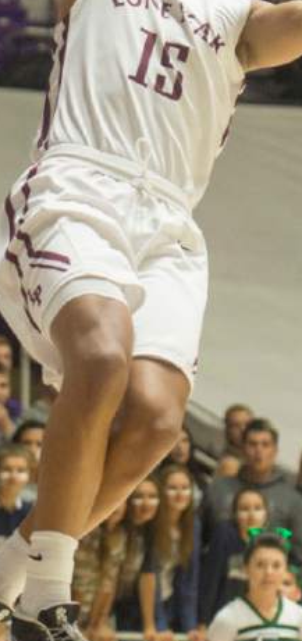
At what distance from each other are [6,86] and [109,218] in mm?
12299

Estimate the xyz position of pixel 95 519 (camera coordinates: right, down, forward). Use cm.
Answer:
(-12, 42, 500)

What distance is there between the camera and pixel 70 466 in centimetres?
480

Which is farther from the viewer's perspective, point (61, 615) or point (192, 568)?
point (192, 568)

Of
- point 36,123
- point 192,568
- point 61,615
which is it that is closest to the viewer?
point 61,615

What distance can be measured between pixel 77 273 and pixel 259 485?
6.63 metres

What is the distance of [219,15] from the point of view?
5497 mm

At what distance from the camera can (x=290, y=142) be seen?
58.2ft

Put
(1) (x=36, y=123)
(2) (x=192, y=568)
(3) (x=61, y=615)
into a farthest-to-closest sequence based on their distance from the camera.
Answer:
(1) (x=36, y=123) > (2) (x=192, y=568) > (3) (x=61, y=615)

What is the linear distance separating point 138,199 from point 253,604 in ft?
19.2

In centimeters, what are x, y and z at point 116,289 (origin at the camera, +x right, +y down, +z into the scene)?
(-7, -6, 497)

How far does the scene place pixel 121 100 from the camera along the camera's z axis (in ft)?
17.3

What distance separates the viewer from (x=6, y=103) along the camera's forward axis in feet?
55.2

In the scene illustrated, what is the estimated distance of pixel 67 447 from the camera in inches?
189

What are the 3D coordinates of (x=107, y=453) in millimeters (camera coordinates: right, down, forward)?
(-91, 282, 4963)

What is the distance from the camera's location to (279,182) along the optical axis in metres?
17.1

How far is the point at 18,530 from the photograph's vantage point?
5022 mm

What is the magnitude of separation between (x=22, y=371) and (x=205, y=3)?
864cm

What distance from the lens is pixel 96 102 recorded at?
17.2 feet

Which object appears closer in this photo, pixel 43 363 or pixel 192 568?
pixel 43 363

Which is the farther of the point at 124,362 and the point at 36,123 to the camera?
the point at 36,123

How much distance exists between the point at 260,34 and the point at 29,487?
5692 mm

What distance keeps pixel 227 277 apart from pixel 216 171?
1.27m
